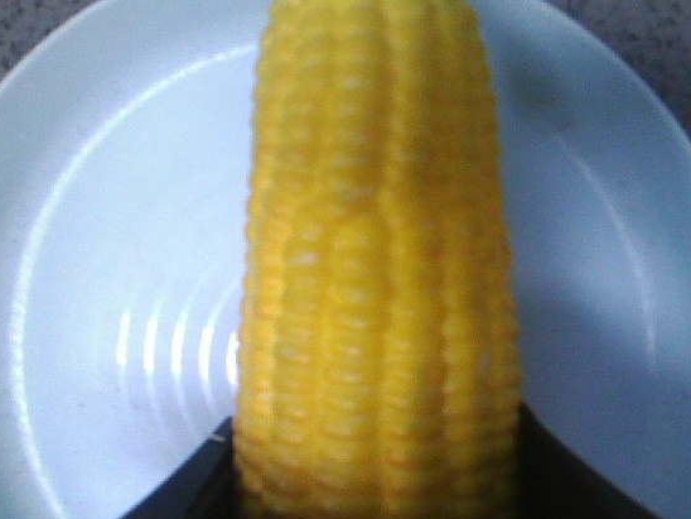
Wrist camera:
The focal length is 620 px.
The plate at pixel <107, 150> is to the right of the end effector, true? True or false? False.
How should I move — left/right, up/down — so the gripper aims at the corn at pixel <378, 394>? Left 0.001 meters, up 0.024 meters.
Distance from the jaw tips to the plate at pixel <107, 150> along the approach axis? 0.052 meters.
